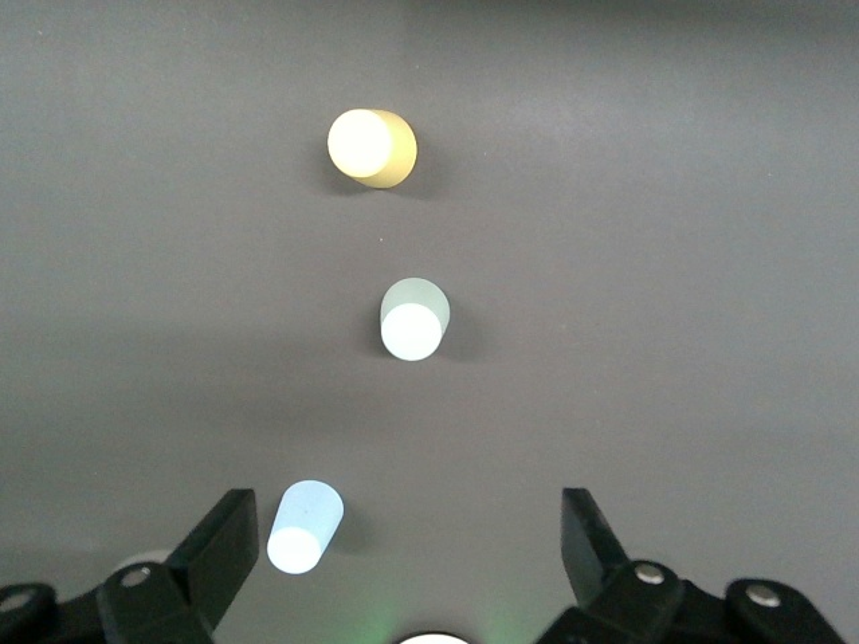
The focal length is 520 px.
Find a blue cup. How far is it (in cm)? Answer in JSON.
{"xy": [305, 527], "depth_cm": 54.9}
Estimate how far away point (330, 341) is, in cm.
57.8
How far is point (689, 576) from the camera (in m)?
0.65
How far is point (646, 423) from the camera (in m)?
0.60
